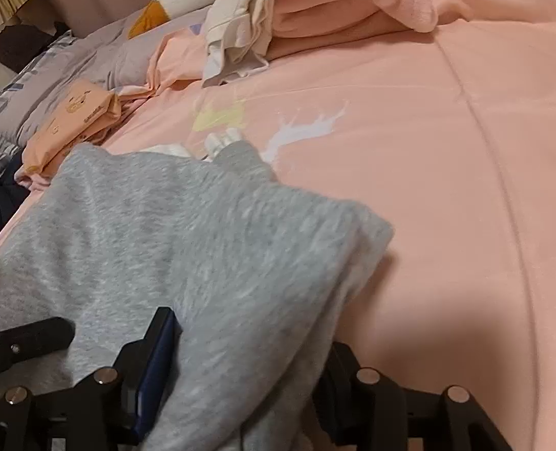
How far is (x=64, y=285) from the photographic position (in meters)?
0.147

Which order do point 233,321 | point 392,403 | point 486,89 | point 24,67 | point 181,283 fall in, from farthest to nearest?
1. point 24,67
2. point 486,89
3. point 181,283
4. point 233,321
5. point 392,403

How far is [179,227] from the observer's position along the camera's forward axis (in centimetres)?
14.4

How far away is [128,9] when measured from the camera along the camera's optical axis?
3.311 ft

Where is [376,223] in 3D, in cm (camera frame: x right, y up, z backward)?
(3.6, 0.1, -11.2)

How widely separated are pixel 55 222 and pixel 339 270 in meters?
0.173

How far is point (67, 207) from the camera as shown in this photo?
6.69 inches

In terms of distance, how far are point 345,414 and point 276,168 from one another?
0.163 metres

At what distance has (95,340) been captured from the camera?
0.129 meters

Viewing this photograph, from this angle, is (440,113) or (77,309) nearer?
(77,309)

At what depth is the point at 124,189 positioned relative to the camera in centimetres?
16.9

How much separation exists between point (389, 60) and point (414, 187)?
15.7 centimetres

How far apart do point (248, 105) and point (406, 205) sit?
0.189 metres

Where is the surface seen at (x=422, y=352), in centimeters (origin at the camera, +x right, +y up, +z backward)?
(5.8, -4.8, -10.6)

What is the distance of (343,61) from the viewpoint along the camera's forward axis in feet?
0.891

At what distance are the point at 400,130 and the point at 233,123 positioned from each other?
147mm

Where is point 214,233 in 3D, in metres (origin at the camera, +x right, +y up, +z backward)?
(-0.026, -0.003, -0.126)

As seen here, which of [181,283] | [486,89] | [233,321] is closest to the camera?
[233,321]

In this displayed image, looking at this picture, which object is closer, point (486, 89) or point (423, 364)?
point (423, 364)

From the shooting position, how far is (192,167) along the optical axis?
16.1cm

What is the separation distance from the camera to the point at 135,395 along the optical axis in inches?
2.65

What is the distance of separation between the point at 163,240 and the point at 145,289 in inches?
0.99

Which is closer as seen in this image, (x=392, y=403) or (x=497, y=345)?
(x=392, y=403)
